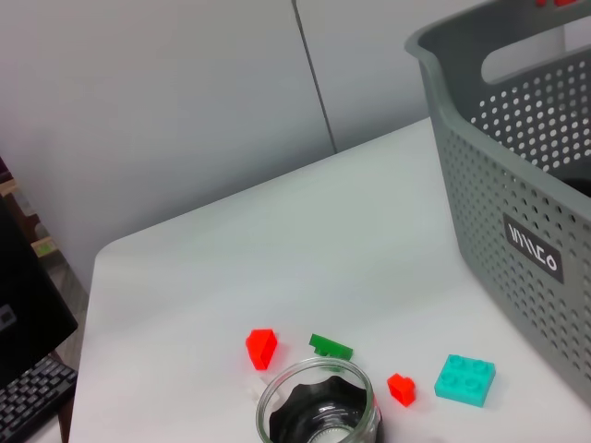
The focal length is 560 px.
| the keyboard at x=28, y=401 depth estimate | 797 mm |
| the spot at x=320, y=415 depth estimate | 382 mm |
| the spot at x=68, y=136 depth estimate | 680 mm |
